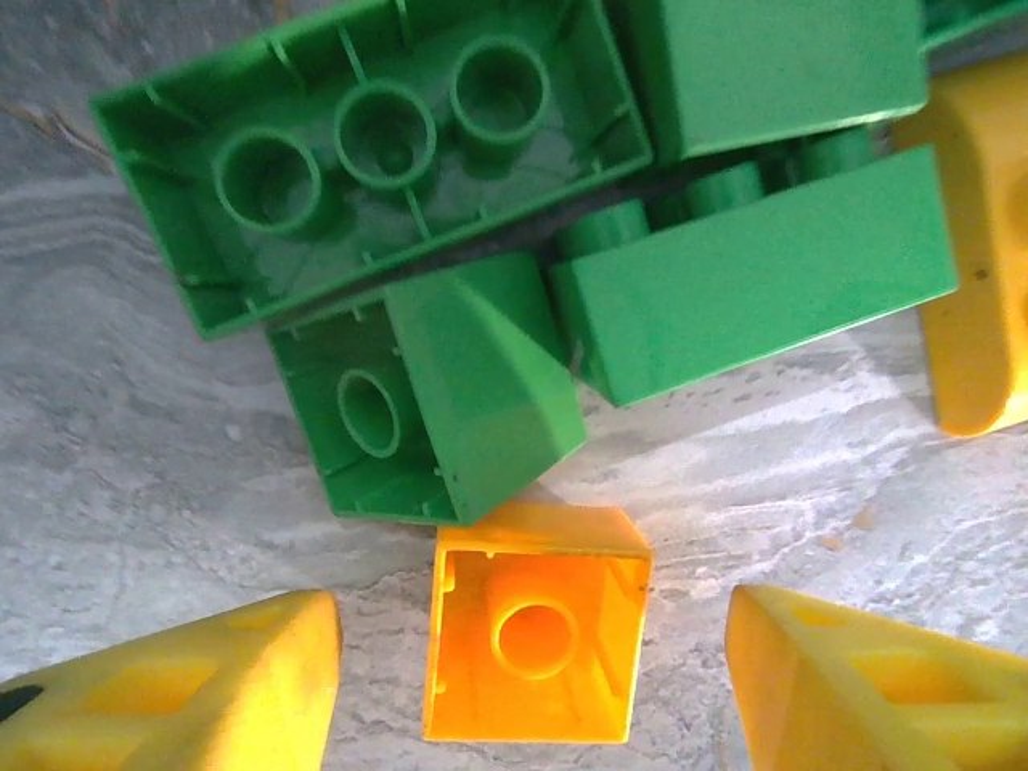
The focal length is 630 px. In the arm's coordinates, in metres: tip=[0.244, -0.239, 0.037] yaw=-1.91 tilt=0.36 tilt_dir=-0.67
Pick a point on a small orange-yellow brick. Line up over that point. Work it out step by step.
Small orange-yellow brick: at (534, 644)
Going straight down, the gripper lands at: (529, 619)
Error right in the image ≈ 0.001 m
Error up in the image ≈ -0.005 m
Image right, in the arm's axes = (cos(yaw), sin(yaw)) = (cos(-1.91), sin(-1.91)) = (-0.333, -0.943)
Image up, in the arm's axes = (-sin(yaw), cos(yaw)) = (0.943, -0.333)
Move = error right · image right + error up · image up = 0.001 · (-0.333, -0.943) + (-0.005) · (0.943, -0.333) = (-0.005, 0.001) m
New position = tip + move = (0.244, -0.239) + (-0.005, 0.001) = (0.239, -0.238) m
Length of the move = √((-0.005)² + 0.001²) = 0.005 m
Lined up before the move (within 0.02 m)? 0.005 < 0.02, so yes
